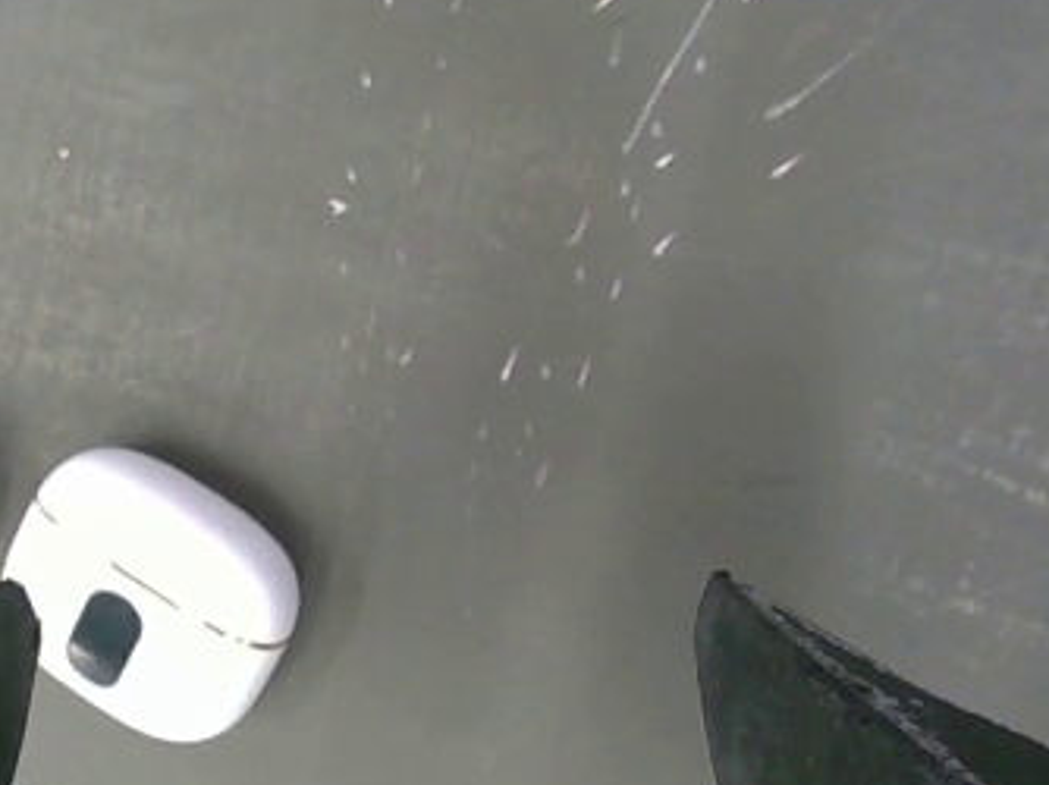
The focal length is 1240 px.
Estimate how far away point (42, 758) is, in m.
0.25
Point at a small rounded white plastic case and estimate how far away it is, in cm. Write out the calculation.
Position in the image: (161, 588)
Opposite edges: (25, 518), (273, 673)
Apparent span = √((273 - 25)² + (673 - 518)²) = 292 px
Real span ≈ 5.3 cm
Distance = focal length × real span / apparent span = 1240 × 5.3 / 292 = 22.5 cm
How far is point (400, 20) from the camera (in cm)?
21.0
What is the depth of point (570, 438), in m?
0.21
